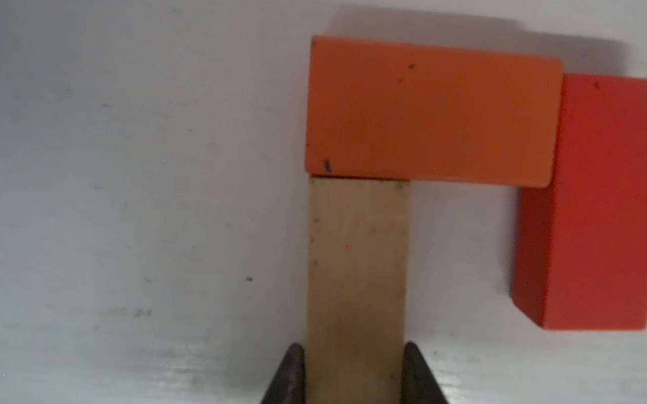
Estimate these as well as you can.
The camera is separated from the point at (281,138) by 9.2 centimetres.
The orange block at pixel (432,110) appears at a camera distance of 7.5 centimetres.
Relative to the camera, the tan block at pixel (357,268) sits at a depth of 8.3 centimetres.
The Euclidean distance from the orange block at pixel (432,110) to the tan block at pixel (357,268) measures 3.9 centimetres.
In camera coordinates, the red block at pixel (603,206) has a depth of 7.9 centimetres.
Going straight from the point at (616,286) to the red block at pixel (603,206) covers 2.0 centimetres.
The distance separating the point at (178,155) and the point at (281,138) is roughly 2.7 centimetres.
